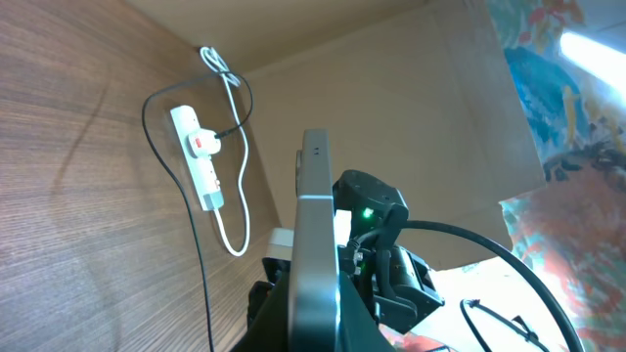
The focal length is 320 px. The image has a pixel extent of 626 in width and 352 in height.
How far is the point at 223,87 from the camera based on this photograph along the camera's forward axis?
2.899 ft

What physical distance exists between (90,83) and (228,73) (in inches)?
20.09

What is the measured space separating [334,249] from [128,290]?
0.40 meters

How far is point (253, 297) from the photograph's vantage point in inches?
9.54

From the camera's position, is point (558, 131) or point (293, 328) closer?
point (293, 328)

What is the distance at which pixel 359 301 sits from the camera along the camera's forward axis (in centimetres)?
7.3

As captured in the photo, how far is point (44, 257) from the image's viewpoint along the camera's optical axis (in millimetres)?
299

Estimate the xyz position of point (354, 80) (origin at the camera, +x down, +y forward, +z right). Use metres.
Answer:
(-0.288, 0.949, 0.122)

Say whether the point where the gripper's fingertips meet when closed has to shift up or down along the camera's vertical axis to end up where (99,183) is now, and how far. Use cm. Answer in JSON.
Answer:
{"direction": "up", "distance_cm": 2.6}

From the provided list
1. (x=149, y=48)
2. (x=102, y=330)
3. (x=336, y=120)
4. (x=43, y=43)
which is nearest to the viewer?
(x=102, y=330)

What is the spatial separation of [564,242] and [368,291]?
8.488ft

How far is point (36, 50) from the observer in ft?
1.18

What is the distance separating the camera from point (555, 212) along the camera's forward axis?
2200mm

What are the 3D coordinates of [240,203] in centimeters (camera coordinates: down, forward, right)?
(6.5, 76.1, -17.6)

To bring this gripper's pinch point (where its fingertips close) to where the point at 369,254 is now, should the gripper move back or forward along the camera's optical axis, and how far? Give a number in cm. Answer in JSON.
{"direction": "forward", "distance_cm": 20.6}

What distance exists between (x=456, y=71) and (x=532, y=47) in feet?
5.87

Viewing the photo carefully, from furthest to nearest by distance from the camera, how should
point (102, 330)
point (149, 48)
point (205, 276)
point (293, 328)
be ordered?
point (149, 48) → point (205, 276) → point (102, 330) → point (293, 328)

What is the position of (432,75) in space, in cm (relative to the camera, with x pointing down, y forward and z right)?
(-29.1, 91.0, 34.3)

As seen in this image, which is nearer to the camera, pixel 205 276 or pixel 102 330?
pixel 102 330

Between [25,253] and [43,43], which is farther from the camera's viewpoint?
[43,43]

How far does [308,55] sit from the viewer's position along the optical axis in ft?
3.18

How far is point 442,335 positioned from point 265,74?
86.8cm

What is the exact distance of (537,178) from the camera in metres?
0.88

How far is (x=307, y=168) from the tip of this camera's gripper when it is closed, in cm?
3.7

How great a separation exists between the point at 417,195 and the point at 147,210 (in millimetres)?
725

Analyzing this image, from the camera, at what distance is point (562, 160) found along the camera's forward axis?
7.116ft

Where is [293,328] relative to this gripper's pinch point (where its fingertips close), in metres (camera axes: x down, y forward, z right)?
(-0.004, -0.032, -0.003)
